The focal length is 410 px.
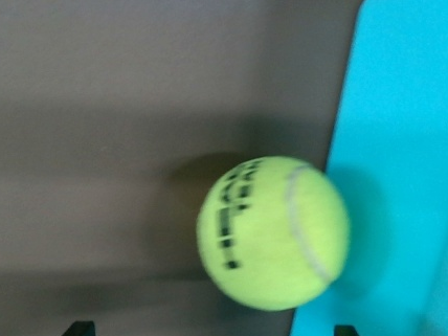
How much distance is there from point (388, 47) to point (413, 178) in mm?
64

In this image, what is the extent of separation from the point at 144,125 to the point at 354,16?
0.397ft

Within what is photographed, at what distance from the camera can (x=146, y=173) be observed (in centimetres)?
18.8

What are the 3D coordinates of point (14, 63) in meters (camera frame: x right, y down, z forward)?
(-0.079, -0.039, 0.157)

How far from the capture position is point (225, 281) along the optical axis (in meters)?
0.167

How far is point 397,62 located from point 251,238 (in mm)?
103

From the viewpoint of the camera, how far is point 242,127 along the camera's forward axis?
0.659 ft

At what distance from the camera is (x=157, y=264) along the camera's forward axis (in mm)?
202

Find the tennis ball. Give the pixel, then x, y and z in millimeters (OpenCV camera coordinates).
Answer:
[274, 230], at (20, 24, 155)

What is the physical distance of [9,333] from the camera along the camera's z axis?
18.3 cm

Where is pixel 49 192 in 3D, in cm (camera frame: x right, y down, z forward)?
(-7.4, 1.0, 17.4)

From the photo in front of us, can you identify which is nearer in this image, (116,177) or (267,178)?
(267,178)

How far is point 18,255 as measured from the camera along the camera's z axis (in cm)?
17.6

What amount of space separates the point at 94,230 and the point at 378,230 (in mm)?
129

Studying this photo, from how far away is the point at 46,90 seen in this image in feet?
0.538

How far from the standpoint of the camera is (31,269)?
0.589 feet

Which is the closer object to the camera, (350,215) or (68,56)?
(68,56)

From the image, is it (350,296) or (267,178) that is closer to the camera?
(267,178)
